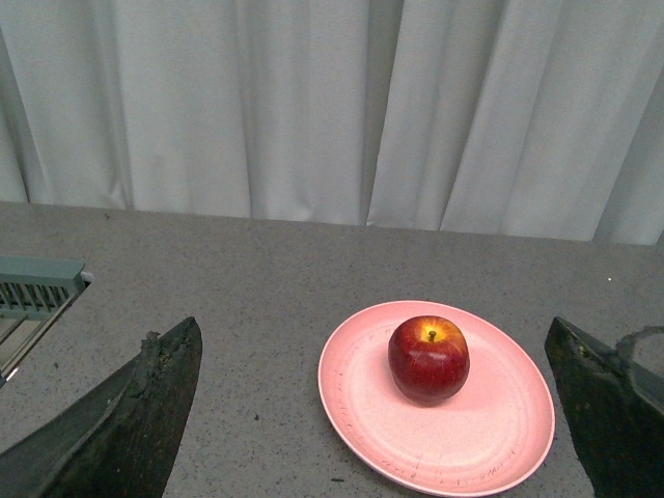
Query: When the apple is moved to the plate at (489, 436), is the motion up or down in the image?
A. up B. down
Result: B
Query: Should the gripper translate right or left in the image frame to decrease separation from the plate at (489, 436)?
A. right B. left
Result: A
Query: Does pushing the gripper 0.1 m ahead make its fingertips undershoot the apple?
A. Yes B. No
Result: A
Query: If we want the gripper farther from the apple, do we nudge it right or left?
A. right B. left
Result: B
